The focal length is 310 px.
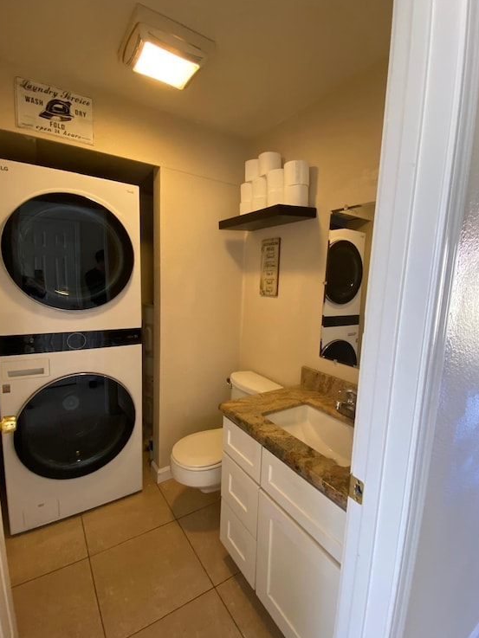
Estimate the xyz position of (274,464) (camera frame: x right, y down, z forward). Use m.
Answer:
(0.13, 0.55, 1.17)

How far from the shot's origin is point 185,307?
2100 mm

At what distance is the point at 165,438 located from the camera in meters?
2.15

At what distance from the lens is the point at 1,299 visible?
1.48m

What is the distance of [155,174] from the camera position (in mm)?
1963

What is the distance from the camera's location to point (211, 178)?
2.07m

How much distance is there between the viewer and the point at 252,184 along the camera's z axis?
1.84 meters

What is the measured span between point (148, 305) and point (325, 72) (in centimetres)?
179

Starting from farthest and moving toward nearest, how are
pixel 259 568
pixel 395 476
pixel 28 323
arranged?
pixel 28 323 → pixel 259 568 → pixel 395 476

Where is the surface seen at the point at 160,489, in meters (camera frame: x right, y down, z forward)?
(-0.54, 1.17, 2.10)

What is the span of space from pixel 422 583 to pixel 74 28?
2.22 metres

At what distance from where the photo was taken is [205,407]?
2.28 m

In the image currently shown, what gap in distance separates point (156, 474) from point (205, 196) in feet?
6.45

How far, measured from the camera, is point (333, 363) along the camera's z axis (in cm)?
164

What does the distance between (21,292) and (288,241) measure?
146 cm

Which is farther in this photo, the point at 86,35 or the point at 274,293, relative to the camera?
the point at 274,293

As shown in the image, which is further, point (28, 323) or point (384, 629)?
point (28, 323)

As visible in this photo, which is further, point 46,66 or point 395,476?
point 46,66

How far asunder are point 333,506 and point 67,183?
5.98 ft

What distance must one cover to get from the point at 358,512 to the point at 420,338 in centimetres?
45

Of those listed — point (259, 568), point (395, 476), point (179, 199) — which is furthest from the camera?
point (179, 199)

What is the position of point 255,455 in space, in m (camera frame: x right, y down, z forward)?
(0.07, 0.56, 1.26)

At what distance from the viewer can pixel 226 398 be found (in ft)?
7.77
